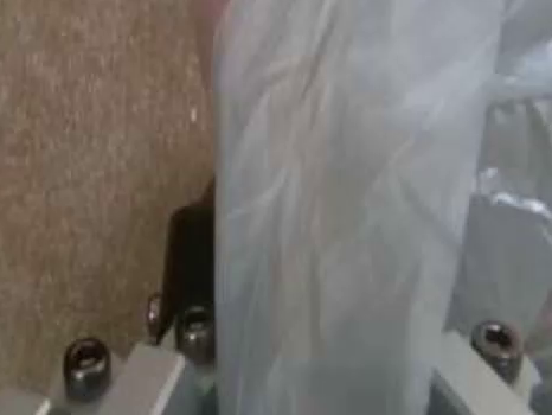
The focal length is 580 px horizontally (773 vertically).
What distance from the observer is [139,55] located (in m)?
0.403

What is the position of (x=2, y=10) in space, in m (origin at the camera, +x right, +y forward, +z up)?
(-0.184, 0.366, 0.099)

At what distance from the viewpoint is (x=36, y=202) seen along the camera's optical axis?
1.141ft

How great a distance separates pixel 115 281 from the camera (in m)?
0.358

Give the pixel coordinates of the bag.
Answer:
(378, 186)

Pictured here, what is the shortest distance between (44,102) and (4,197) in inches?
2.17

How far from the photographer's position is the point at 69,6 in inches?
15.26

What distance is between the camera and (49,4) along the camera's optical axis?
1.250 ft

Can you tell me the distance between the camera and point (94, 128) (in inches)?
14.81

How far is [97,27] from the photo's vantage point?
394 mm

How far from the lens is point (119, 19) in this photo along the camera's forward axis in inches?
15.87

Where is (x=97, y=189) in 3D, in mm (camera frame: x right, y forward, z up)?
(-117, 368, 9)

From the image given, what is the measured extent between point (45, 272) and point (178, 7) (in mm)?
179
